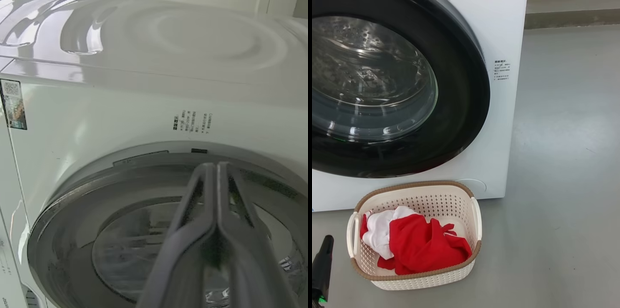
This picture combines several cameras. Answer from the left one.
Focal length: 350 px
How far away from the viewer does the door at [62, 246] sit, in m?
0.53
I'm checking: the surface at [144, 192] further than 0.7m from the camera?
No.
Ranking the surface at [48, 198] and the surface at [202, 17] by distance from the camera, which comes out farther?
surface at [202, 17]
